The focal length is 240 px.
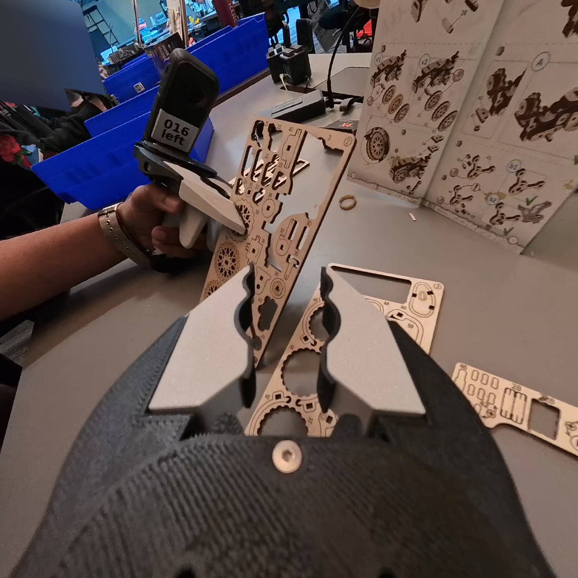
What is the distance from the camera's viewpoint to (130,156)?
417mm

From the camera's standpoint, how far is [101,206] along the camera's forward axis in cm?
49.2

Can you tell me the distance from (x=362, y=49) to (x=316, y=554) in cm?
308.5

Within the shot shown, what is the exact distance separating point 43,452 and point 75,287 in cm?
22.1

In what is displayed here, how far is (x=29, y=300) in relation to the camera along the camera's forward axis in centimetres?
28.7

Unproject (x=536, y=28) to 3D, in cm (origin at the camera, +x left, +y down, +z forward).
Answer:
(-13.8, -14.5, 13.5)

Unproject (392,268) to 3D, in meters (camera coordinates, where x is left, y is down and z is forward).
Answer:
(-0.085, -0.016, 0.199)

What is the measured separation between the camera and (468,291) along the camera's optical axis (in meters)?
0.170

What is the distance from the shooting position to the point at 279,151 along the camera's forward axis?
16.1 cm

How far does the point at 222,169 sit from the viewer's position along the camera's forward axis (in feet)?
1.377

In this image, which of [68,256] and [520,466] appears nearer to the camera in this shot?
[520,466]

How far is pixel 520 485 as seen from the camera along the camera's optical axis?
111 mm

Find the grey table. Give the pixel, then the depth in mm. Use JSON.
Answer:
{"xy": [406, 243], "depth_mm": 209}

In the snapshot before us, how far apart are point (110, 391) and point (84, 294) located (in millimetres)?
343

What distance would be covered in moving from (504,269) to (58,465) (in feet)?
1.199

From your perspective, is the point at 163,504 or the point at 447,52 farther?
the point at 447,52

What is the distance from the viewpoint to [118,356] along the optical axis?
0.782 feet

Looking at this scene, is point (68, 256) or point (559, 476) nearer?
point (559, 476)

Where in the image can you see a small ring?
(348, 202)
